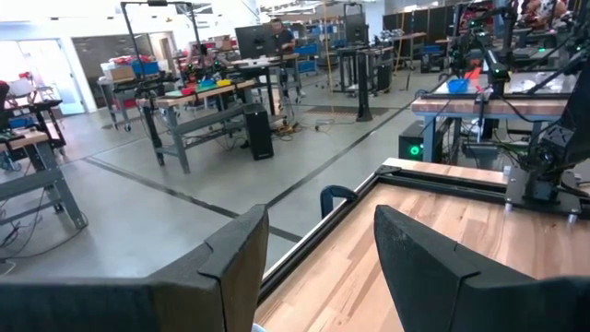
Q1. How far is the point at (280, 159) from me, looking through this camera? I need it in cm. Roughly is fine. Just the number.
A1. 358

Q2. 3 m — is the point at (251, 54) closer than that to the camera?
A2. No.

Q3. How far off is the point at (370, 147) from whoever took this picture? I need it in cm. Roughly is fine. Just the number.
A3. 355

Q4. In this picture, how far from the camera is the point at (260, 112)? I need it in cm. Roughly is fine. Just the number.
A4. 345

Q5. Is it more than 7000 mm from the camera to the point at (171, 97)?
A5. No.

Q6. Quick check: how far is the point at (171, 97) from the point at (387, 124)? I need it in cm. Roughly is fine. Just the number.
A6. 288

